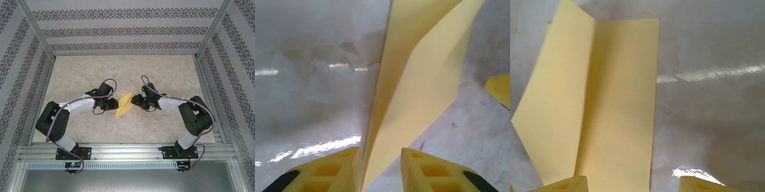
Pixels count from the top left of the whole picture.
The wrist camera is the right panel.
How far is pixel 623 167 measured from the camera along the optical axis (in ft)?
0.435

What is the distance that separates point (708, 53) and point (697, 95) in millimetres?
19

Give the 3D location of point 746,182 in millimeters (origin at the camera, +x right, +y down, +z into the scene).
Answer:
(46, 37, 89)

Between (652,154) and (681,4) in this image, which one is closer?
(681,4)

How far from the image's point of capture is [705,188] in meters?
0.079

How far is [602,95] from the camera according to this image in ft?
0.438

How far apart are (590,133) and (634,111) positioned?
0.147 feet

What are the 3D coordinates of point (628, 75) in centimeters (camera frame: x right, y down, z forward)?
(-0.5, -1.1, 11.8)

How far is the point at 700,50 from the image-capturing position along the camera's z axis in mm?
92

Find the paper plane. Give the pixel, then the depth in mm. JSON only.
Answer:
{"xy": [595, 113], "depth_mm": 141}

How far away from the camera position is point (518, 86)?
203 millimetres

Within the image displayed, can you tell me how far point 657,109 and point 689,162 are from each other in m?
0.031

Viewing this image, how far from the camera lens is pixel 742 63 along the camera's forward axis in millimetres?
83

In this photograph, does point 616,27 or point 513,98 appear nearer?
point 616,27

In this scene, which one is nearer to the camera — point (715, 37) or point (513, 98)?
point (715, 37)

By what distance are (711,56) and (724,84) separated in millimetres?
13

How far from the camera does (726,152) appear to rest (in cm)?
9.2

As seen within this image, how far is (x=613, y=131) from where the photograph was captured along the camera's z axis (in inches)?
5.25
